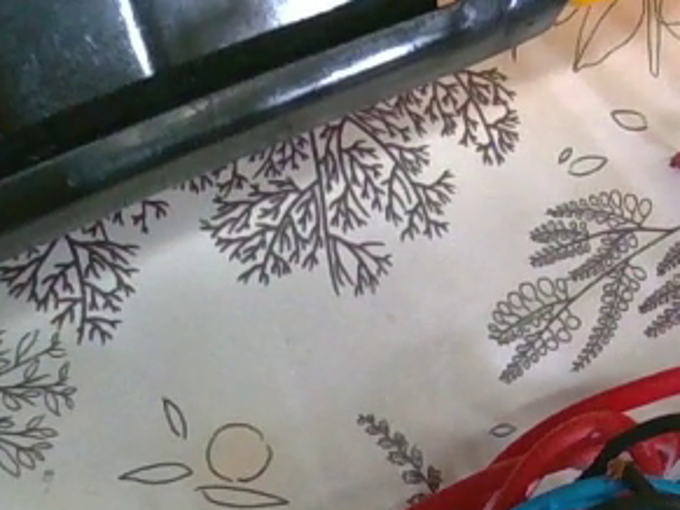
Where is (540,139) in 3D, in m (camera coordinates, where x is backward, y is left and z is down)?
(-0.127, -0.028, -0.016)

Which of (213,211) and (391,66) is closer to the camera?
(391,66)

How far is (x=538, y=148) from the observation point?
12.6cm

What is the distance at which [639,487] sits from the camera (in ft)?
0.294

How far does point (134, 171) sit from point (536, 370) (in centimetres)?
6.0

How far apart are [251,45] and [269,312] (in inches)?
1.52

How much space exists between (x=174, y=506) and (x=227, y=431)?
1.1 centimetres

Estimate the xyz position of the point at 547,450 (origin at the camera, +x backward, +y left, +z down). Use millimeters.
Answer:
(-101, -24, 22)

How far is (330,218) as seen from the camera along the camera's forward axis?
118mm

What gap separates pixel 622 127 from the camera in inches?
5.10

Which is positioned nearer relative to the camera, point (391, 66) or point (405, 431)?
point (391, 66)

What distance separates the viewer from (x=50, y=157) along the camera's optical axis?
80 mm

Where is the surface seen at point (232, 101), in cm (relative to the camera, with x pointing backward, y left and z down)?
(-8.5, 1.0, -1.4)

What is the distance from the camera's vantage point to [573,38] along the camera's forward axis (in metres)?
0.132

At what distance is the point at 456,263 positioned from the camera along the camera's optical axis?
120 mm

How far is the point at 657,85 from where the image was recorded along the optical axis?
0.434 ft

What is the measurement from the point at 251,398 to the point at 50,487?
0.081ft

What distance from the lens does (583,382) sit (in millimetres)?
119

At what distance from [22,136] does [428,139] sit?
0.191 feet

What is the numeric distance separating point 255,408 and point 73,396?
21mm
